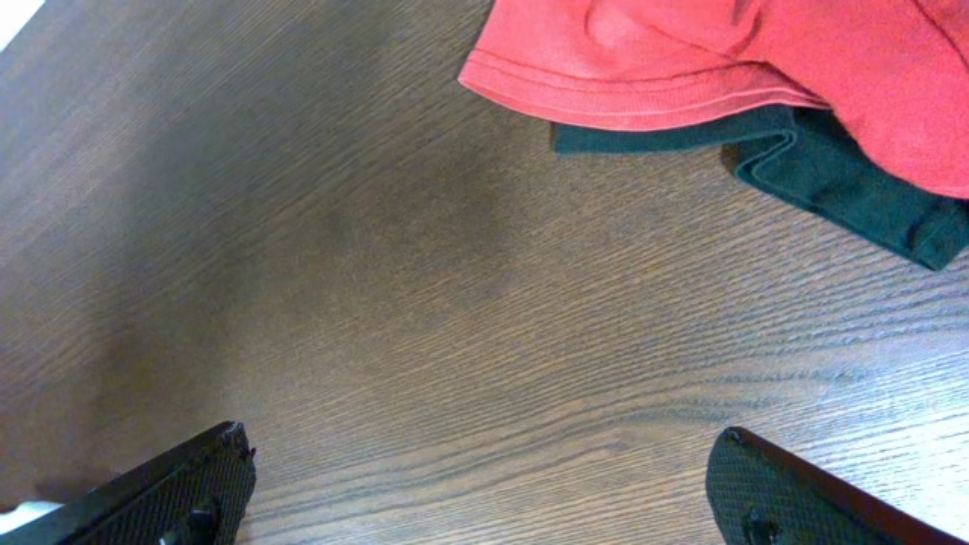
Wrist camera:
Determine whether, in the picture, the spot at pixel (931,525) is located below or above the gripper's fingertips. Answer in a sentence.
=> The spot at pixel (931,525) appears below the gripper's fingertips in the picture.
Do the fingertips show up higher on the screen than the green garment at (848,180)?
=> No.
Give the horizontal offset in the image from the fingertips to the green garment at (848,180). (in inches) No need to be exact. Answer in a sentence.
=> Lining my fingers up with the green garment at (848,180) takes a sideways move of 5 in right.
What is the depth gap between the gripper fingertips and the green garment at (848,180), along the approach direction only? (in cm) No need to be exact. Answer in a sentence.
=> Along where the gripper points, the separation between its tips and the green garment at (848,180) is 11 cm.
